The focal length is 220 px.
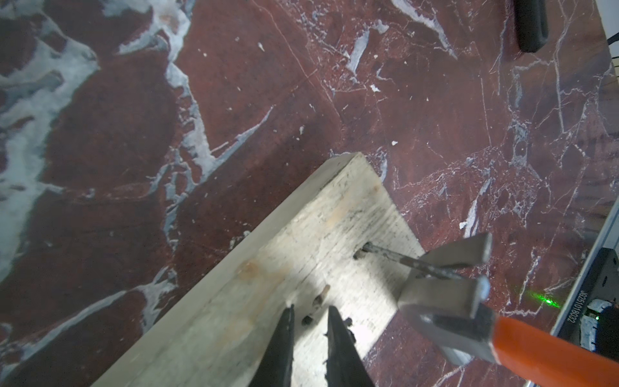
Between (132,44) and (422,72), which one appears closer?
(132,44)

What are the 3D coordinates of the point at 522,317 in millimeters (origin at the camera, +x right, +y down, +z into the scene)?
(230, 126, 233)

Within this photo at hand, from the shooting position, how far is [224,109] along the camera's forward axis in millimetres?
124

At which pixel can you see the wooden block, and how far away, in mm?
(268, 284), 95 mm

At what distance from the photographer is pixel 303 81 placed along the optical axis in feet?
0.46

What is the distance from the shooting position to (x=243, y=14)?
12.6 cm

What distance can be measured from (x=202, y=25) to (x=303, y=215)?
4.42 inches

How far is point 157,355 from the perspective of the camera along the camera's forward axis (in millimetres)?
83

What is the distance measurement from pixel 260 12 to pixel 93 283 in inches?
6.41

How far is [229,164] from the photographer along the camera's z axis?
125mm

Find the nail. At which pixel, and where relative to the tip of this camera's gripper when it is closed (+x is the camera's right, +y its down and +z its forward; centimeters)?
(391, 257), offset (4.0, -2.1, 1.1)

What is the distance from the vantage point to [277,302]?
97 mm

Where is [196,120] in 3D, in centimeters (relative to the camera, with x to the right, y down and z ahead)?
(-6.1, -3.7, 11.9)

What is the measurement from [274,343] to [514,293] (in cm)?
28.1

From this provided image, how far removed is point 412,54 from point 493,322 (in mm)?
174

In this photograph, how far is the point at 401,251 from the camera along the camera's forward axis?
0.397 feet

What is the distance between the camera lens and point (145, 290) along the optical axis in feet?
0.37

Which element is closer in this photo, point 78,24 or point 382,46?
point 78,24

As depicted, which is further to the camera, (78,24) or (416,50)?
(416,50)
